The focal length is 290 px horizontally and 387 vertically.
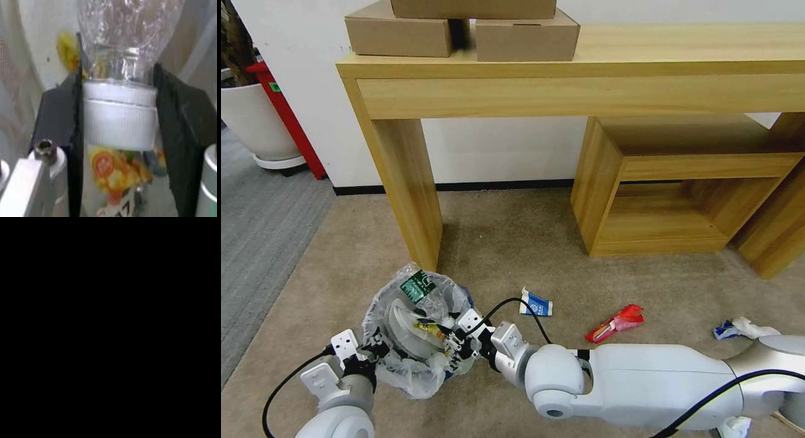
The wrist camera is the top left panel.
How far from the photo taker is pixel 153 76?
127 millimetres

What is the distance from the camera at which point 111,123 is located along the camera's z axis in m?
0.12

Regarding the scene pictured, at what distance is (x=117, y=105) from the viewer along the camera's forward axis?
0.388 ft

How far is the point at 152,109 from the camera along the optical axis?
0.399ft

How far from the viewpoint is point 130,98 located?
0.12 meters

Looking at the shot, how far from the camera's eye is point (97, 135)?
119 mm
